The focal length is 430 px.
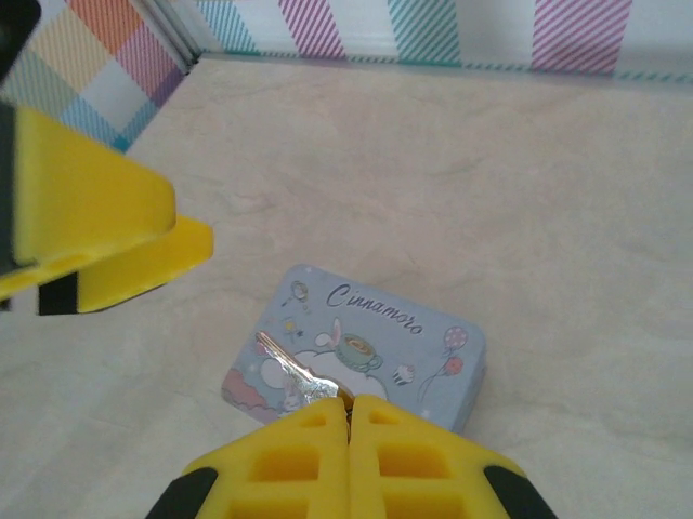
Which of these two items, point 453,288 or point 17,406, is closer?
point 453,288

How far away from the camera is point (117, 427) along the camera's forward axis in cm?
43.9

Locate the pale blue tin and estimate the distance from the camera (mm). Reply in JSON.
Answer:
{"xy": [374, 330], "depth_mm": 319}

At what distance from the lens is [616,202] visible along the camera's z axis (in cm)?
38.4

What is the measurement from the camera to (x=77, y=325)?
528mm

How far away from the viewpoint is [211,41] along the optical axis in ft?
2.460

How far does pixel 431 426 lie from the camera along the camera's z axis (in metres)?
0.077

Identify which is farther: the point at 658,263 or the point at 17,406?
the point at 17,406

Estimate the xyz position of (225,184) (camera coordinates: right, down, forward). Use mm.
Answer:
(-154, -102, 564)

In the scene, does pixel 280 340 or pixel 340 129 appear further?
pixel 340 129

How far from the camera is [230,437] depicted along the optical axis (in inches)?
15.54

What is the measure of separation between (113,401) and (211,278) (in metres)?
0.167

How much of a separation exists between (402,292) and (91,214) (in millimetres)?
335

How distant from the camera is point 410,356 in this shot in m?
0.301

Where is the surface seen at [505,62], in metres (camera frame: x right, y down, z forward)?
(0.201, -0.244, 0.518)

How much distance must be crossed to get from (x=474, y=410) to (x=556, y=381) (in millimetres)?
67

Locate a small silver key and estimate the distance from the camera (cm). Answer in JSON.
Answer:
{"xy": [290, 371], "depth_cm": 32.6}

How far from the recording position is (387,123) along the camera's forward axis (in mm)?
523

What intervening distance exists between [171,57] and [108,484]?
704 mm
